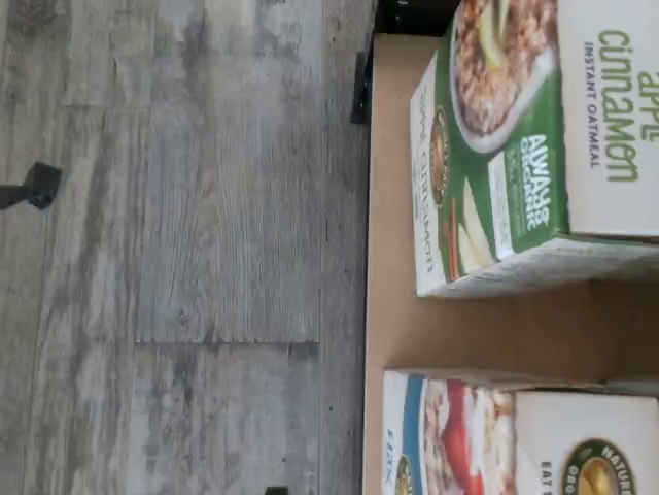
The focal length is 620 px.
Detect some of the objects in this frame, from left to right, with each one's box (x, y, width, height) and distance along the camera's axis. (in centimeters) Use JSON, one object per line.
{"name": "white and blue oatmeal box", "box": [382, 371, 277, 124], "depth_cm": 23.6}
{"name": "green oatmeal box", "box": [410, 0, 249, 296], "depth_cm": 19.5}

